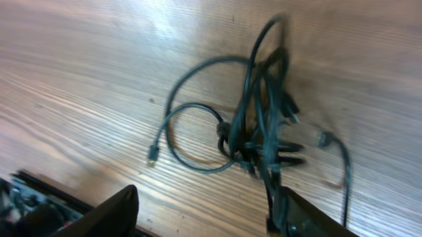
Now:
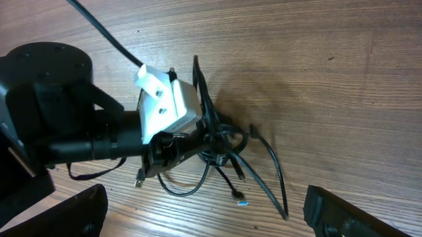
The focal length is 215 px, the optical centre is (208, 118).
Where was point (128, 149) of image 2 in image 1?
moved
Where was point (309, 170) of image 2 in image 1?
[395, 184]
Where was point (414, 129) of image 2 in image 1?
out of view
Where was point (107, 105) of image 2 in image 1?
moved
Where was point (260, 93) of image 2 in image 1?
[365, 64]
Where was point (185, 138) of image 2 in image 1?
moved
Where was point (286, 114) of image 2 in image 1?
[395, 105]
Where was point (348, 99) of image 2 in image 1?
out of view
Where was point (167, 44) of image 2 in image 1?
out of view
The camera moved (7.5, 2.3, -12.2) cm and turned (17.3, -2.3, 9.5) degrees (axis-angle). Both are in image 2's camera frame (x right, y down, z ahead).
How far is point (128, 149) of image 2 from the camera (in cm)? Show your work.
Same point in image 1: it moved, so can't triangulate
Depth by eye ≈ 23.0 cm
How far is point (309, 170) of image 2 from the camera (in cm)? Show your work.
Same point in image 1: (395, 184)
Lens distortion: small
Corrected for the turn = (395, 184) rotated by (-17.3, 2.3, -9.5) degrees = (453, 228)
Shift in x = 453 - 309 = 144 px
Pixels from centre = 453 - 208 = 245 px
Depth = (focal length * move right - pixels from centre * move ahead) / shift = (215 * 7.5 - 245 * (-12.2)) / 144 = (1612.5 - (-2989)) / 144 = 4601.5 / 144 = 32.0 cm
